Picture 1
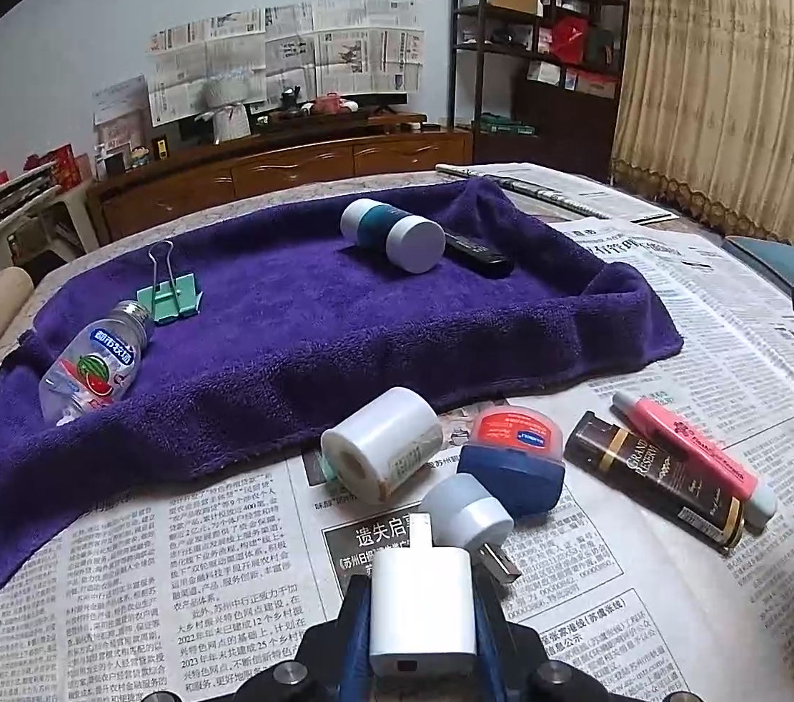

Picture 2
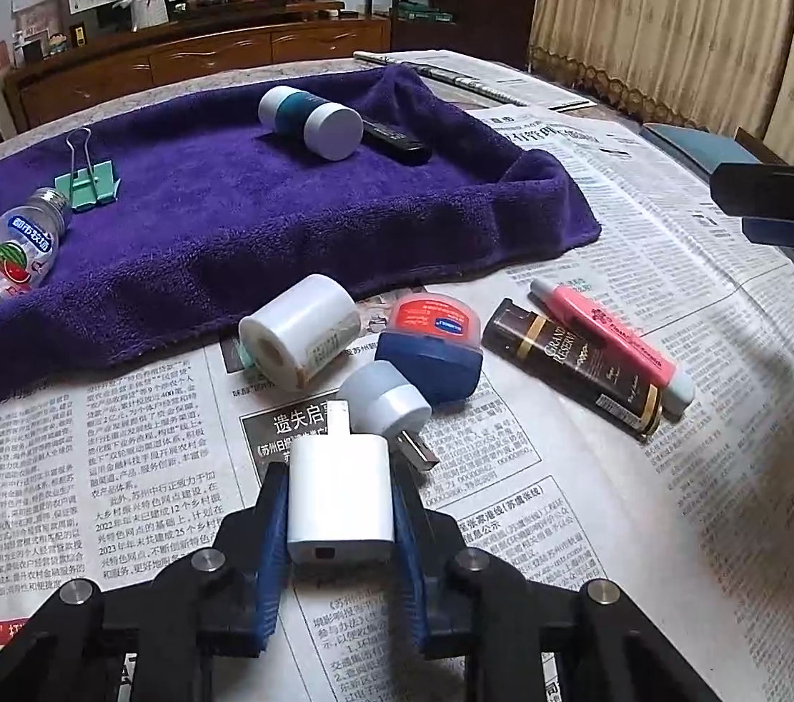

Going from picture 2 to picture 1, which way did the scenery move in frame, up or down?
down
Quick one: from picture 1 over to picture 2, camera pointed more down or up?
down
